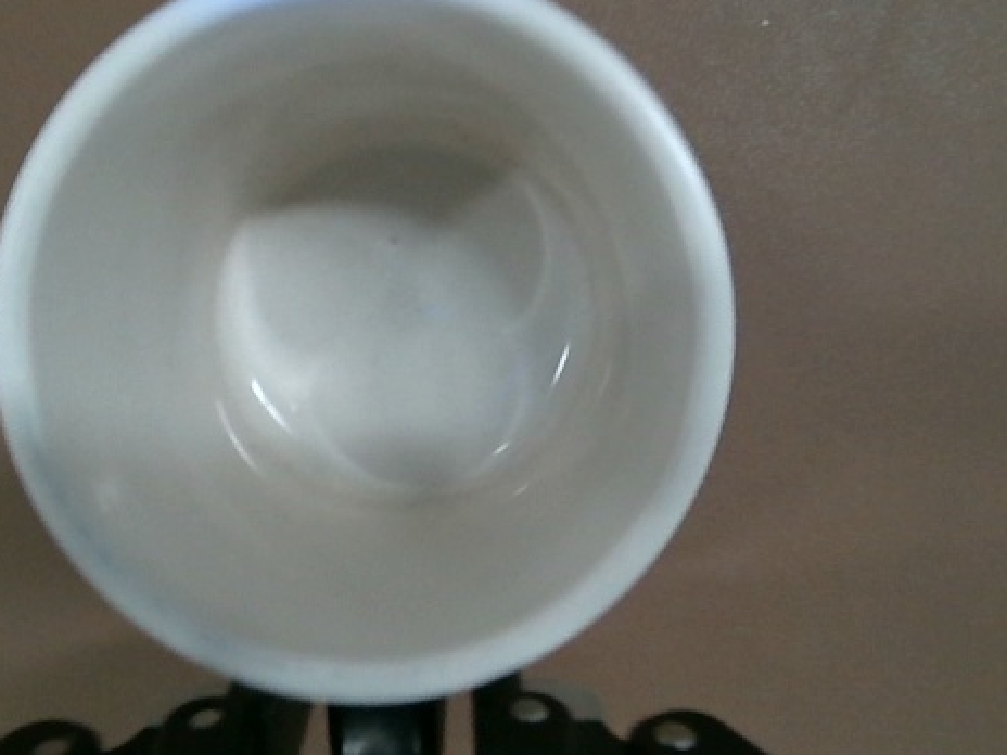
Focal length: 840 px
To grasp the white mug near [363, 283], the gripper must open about 9.5 centimeters.
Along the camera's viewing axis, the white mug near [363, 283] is 18.4 centimeters out.
